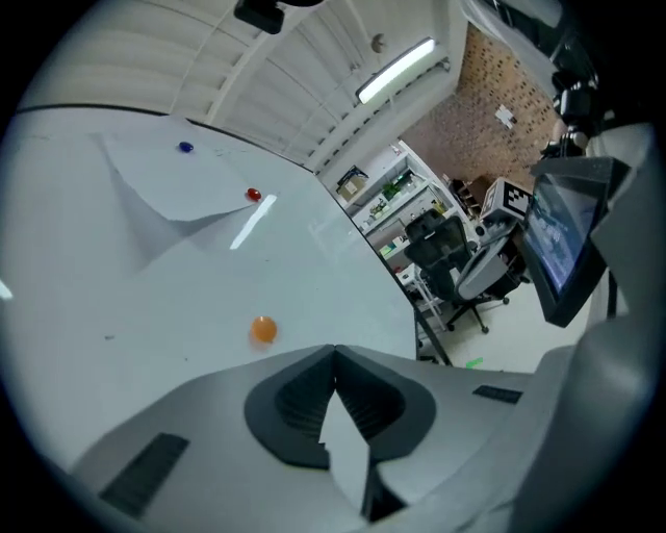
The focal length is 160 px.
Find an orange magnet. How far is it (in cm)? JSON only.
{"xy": [262, 330], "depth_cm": 15.9}
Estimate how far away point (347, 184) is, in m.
2.09
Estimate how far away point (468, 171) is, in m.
3.57
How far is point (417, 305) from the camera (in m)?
2.01
